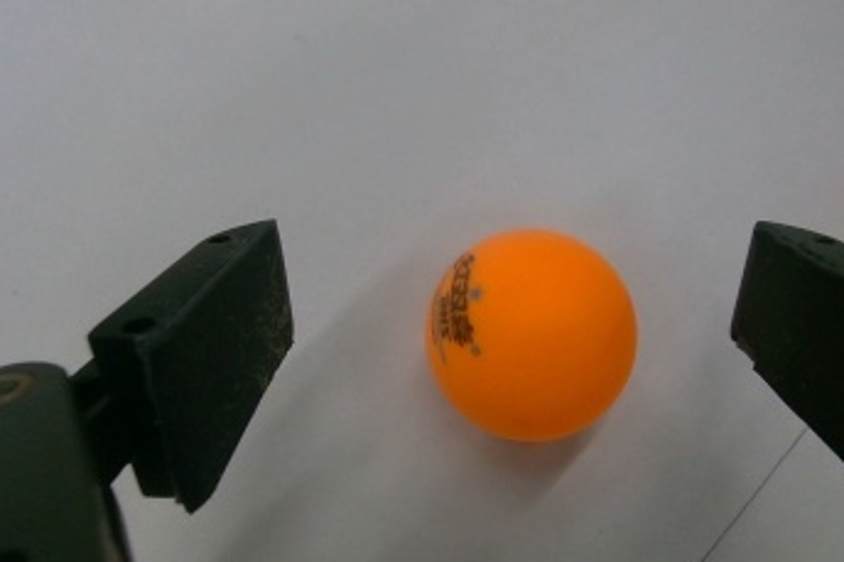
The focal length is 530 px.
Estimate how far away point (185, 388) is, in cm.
6.9
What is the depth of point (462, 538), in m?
0.11
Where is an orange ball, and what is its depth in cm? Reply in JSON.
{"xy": [531, 334], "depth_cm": 8.6}
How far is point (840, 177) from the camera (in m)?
0.14
